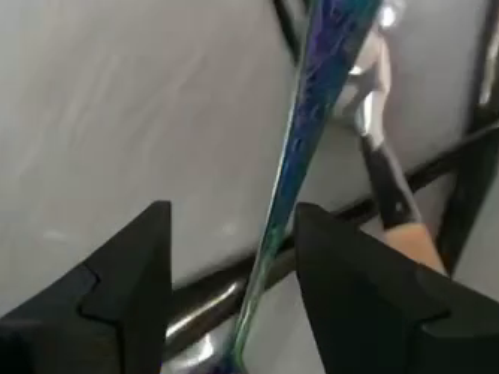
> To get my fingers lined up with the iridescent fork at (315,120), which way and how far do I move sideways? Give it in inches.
Close to 1 inch right.
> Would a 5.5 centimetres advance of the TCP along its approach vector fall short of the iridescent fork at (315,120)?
No.
